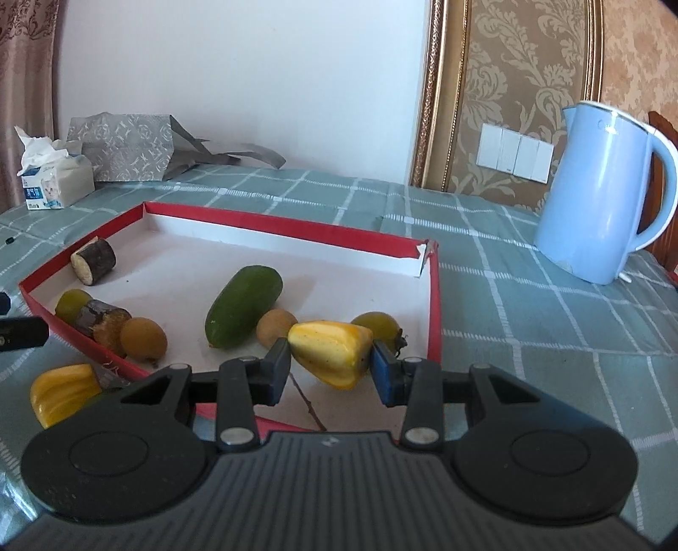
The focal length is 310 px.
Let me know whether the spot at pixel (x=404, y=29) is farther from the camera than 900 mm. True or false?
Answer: False.
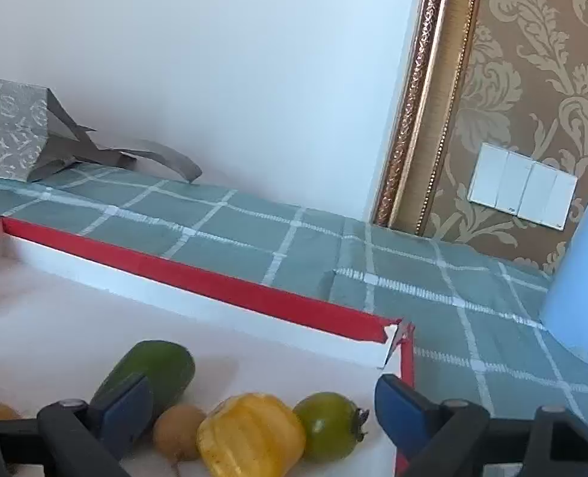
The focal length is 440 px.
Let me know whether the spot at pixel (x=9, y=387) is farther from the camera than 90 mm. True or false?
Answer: True.
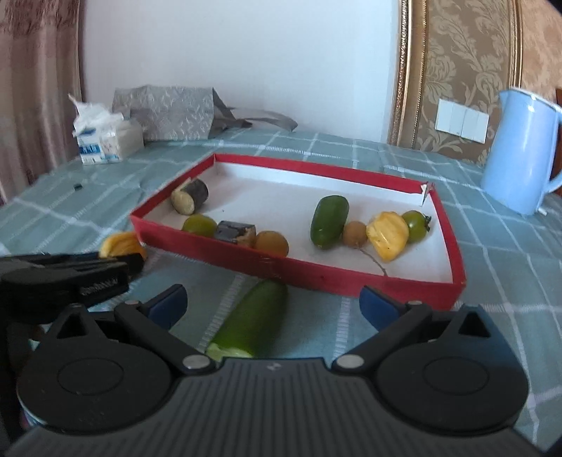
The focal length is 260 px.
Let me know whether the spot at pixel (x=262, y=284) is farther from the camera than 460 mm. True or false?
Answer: False.
